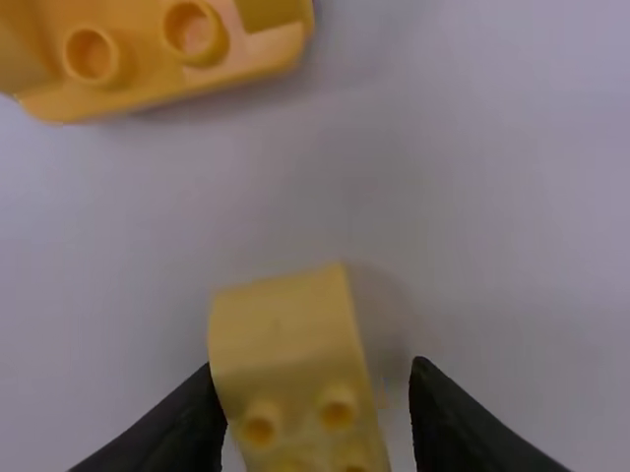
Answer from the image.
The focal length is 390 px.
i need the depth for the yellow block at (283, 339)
7.8 centimeters.
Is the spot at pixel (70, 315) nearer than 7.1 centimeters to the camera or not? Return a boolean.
False
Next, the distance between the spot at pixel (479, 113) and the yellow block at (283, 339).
6.3 centimeters.
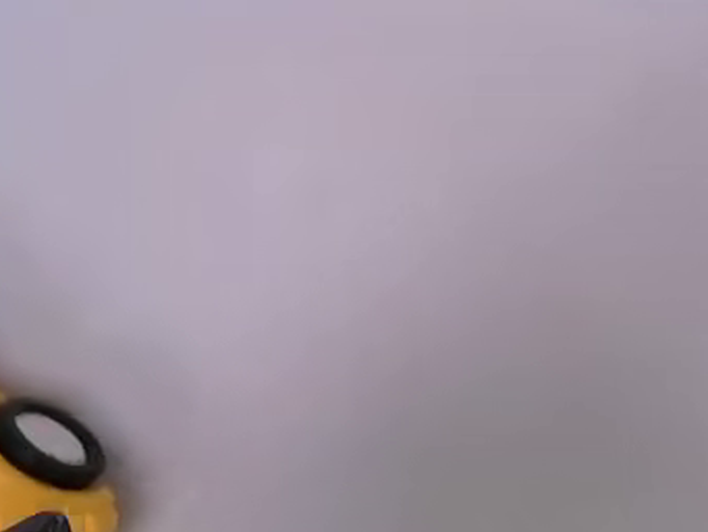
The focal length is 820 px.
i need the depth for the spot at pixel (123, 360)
20.3 centimeters.
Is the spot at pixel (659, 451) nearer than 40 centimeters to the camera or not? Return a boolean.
True
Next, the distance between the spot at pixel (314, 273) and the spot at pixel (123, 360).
5.0 centimeters.
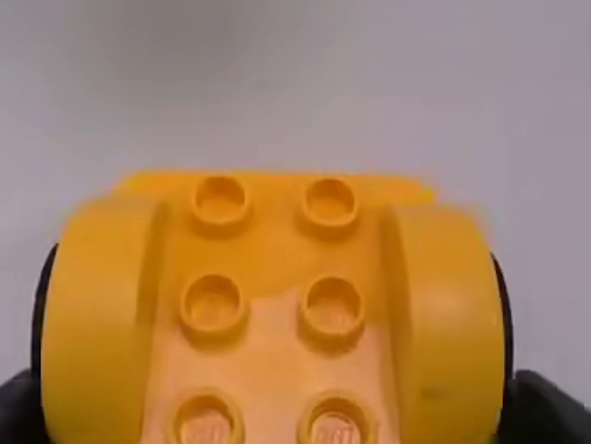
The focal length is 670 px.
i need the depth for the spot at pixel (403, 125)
13.8 centimeters.
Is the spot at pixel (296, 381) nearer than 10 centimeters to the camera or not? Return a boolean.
True
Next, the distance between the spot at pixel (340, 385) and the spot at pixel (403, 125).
6.9 centimeters.
